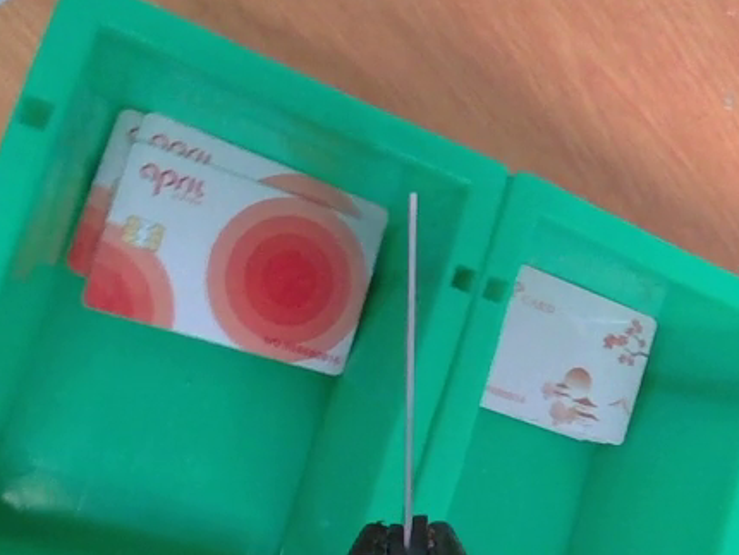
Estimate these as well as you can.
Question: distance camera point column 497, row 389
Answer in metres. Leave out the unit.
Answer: 0.248

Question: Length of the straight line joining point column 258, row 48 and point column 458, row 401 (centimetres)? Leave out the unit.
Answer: 15.0

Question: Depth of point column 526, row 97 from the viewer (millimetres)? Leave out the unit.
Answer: 282

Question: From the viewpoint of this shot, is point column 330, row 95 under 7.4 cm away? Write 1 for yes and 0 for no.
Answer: 0

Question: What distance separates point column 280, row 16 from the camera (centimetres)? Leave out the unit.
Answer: 25.4

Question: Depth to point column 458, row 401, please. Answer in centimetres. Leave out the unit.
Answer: 18.1

